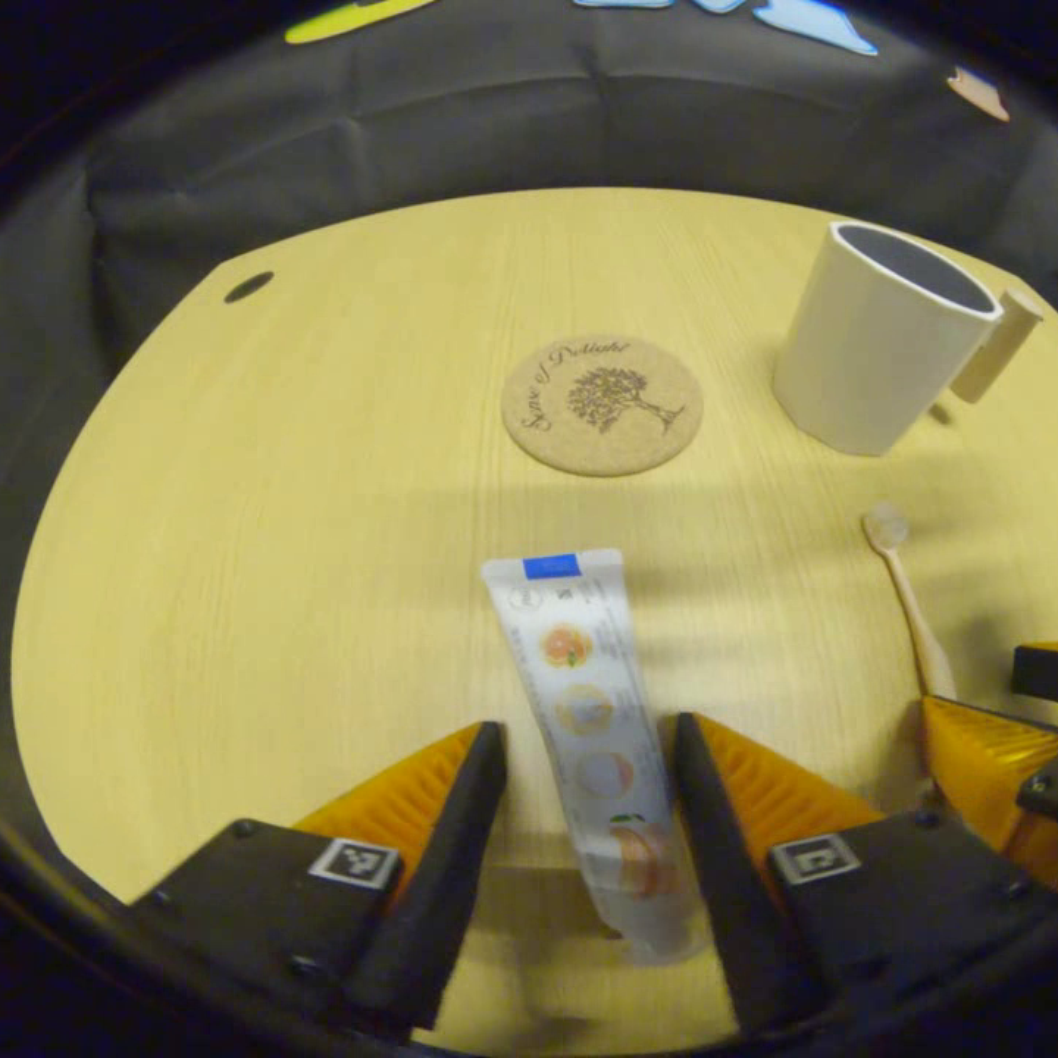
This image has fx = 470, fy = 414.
Tapping the white cup on its left edge sends it which way, toward the centre or away from the centre of the image? Answer in JSON.
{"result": "away from the centre"}
Is the left half of the image free of the white cup? Answer in JSON.
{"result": "yes"}
